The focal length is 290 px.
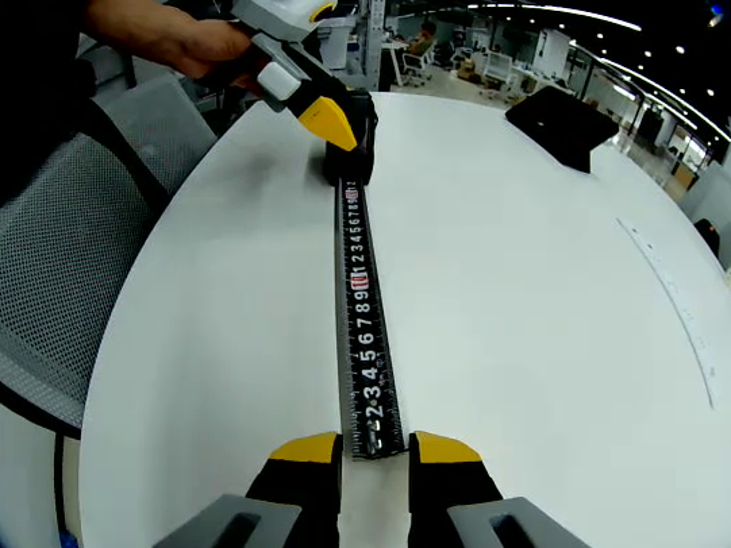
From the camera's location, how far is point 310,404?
0.453ft

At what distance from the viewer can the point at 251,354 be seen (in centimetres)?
15.4

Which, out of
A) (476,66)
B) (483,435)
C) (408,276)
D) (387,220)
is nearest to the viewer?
(483,435)

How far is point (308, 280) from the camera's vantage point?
0.191m

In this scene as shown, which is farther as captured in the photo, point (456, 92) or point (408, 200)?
point (456, 92)

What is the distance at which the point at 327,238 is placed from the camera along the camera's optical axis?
0.716 feet

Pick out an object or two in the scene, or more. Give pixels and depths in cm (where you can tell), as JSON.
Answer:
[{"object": "blade", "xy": [362, 315], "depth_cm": 16.4}, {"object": "case", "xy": [346, 157], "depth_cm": 25.0}, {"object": "grey mesh chair", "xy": [35, 288]}]

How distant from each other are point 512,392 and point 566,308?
0.306 feet

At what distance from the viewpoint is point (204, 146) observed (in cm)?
36.4

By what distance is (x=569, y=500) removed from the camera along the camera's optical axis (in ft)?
0.311

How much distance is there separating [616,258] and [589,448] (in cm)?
22.6

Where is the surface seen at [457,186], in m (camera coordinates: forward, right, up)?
(0.277, 0.094, 0.091)

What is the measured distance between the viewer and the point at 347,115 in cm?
23.0

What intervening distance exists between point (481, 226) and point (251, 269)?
7.63 inches

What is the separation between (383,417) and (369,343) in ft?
0.141

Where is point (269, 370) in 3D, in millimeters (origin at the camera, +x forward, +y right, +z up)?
(149, -55, -54)

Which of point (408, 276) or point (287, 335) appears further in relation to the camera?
point (408, 276)

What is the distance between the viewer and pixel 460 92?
3113 millimetres
